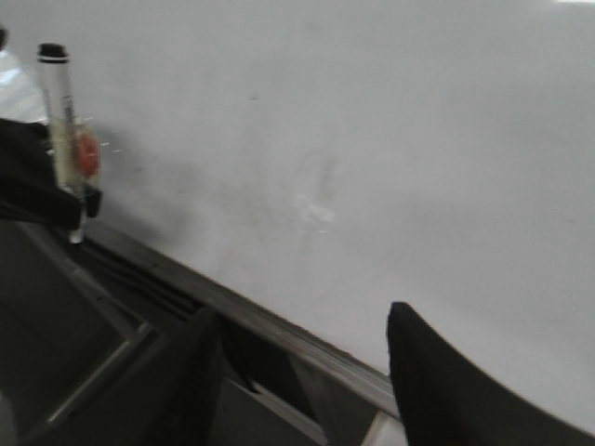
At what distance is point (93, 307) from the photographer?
123.7 cm

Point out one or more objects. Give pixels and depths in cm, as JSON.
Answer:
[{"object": "marker", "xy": [65, 139], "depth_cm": 26.9}, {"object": "whiteboard", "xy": [372, 139], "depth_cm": 28.3}, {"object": "rail", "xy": [280, 325], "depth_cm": 32.1}]

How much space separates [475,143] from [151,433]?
0.227m

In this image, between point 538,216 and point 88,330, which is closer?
point 538,216

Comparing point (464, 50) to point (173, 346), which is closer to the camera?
point (173, 346)

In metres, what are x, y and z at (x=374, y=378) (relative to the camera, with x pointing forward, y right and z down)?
(0.281, 0.045, 0.101)

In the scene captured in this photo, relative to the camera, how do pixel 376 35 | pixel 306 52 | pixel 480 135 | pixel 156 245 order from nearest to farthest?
1. pixel 480 135
2. pixel 376 35
3. pixel 306 52
4. pixel 156 245

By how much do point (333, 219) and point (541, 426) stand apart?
0.240 m

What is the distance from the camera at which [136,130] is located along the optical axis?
0.410m

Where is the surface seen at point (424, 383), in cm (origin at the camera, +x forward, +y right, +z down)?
(8.6, 2.3, 3.2)

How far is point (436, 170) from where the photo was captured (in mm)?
262

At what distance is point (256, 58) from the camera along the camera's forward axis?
333mm

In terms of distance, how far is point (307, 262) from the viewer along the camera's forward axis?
313 millimetres

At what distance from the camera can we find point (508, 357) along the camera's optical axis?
246 millimetres

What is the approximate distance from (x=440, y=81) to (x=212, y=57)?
0.184 m

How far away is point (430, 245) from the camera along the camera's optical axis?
266 mm

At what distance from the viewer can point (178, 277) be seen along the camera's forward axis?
37.4 cm

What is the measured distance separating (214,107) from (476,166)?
20.4cm
